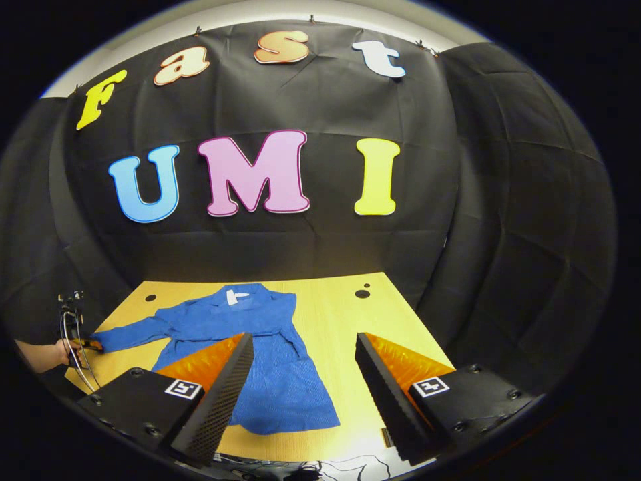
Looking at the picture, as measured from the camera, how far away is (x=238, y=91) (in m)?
0.50

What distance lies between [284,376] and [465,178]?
1.03 meters

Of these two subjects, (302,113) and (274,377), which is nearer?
(274,377)

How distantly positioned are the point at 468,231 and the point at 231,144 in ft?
3.22

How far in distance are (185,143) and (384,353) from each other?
31.41 inches

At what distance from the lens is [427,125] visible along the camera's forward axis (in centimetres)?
66.5

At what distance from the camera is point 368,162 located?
690mm

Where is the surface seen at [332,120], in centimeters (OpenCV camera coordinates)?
(5.3, -45.7, 61.3)

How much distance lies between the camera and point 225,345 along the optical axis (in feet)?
0.37

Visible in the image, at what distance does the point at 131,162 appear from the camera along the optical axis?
0.49 metres

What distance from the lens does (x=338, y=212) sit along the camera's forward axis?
0.75 meters

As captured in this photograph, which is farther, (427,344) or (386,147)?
(386,147)

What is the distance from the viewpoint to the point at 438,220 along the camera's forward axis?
0.82 metres

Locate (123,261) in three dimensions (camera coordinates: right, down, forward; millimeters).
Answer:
(-835, 96, 609)

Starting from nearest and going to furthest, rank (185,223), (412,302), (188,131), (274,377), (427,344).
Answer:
(274,377), (427,344), (188,131), (185,223), (412,302)

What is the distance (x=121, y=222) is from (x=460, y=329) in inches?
61.69

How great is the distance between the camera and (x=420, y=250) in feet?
2.87

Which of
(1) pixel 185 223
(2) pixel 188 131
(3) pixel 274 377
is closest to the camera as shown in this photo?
(3) pixel 274 377

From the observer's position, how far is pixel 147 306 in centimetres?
59.2

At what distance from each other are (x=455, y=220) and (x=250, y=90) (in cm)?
98.8

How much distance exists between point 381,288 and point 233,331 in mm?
561

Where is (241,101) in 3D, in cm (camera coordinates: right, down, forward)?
(-24.3, -52.5, 52.5)

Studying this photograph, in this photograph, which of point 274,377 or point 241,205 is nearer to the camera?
point 274,377
